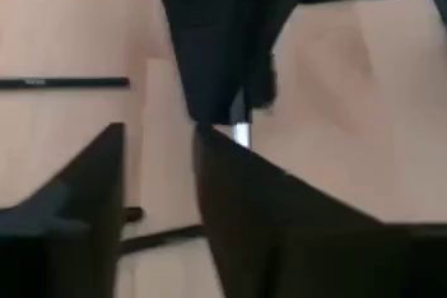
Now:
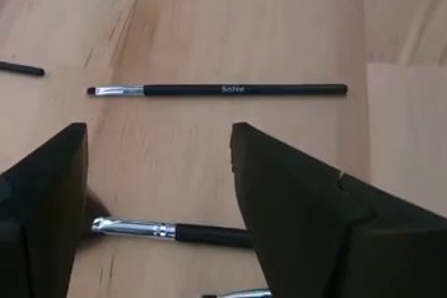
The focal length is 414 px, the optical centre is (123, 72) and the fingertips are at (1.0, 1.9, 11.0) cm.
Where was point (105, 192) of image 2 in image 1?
out of view
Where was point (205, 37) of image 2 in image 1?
[14, 34]
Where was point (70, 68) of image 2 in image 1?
out of view
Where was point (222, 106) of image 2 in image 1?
[24, 98]
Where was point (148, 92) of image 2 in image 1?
out of view
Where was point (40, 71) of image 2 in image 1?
out of view
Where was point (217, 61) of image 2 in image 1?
[22, 56]
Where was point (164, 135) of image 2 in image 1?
out of view
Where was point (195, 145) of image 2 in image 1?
out of view
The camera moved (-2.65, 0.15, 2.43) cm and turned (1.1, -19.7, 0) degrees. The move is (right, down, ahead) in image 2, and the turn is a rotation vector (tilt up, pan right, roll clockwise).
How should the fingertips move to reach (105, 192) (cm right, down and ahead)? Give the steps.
In image 1: out of view, so can't triangulate
Estimated depth: about 21.6 cm
Right of the camera = (x - centre x) * depth / focal length = (105 - 123) * 21.6 / 414 = -0.9 cm
Down from the camera = (y - centre y) * depth / focal length = (192 - 72) * 21.6 / 414 = 6.3 cm
Offset = (right, down, depth) - fingertips = (-0.9, 6.3, 21.6) - (1.0, 1.9, 11.0) = (-1.9, 4.4, 10.6) cm
If I closed now, would that point be between the fingertips? no
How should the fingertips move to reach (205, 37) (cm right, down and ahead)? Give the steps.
In image 1: (14, 34)
Lens distortion: small
With the camera's turn undone = (14, 34) rotated by (-1.1, 19.7, 0) degrees = (159, 43)
Parallax in x = 159 - 205 = -46 px
Pixels from centre = 159 - 123 = 36 px
Depth = (focal length * move right - pixels from centre * move ahead) / parallax = (414 * (-2.65) - 36 * 2.43) / (-46) = (-1097.1 - 87.48) / (-46) = -1184.58 / (-46) = 25.8 cm
Right of the camera = (x - centre x) * depth / focal length = (205 - 123) * 25.8 / 414 = 5.1 cm
Down from the camera = (y - centre y) * depth / focal length = (37 - 72) * 25.8 / 414 = -2.2 cm
Offset = (right, down, depth) - fingertips = (5.1, -2.2, 25.8) - (1.0, 1.9, 11.0) = (4.1, -4.1, 14.8) cm
If I closed now, would that point be between the fingertips? no
